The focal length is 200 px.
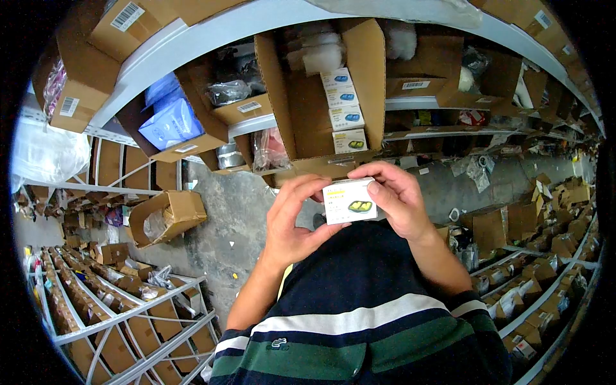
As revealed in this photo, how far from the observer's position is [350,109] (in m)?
0.37

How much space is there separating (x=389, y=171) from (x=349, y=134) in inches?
6.34

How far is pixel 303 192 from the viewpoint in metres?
0.22

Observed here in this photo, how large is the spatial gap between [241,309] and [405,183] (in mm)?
339

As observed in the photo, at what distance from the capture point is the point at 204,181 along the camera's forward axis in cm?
149.3

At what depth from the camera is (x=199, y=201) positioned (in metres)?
1.37

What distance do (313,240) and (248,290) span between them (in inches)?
6.35

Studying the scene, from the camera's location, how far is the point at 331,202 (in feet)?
0.76

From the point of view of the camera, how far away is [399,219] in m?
0.21

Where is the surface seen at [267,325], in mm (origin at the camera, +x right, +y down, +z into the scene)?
(-67, 207, 242)

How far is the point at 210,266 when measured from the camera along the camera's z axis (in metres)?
1.49

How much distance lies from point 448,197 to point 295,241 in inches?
60.16

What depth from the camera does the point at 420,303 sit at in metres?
0.20

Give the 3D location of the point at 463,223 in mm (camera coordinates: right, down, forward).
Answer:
(1156, 261, 1154)

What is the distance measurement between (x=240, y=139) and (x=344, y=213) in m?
0.42

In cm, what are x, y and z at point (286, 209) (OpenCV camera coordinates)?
(-2.8, 2.3, 22.2)

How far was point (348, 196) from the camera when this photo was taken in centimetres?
22.9
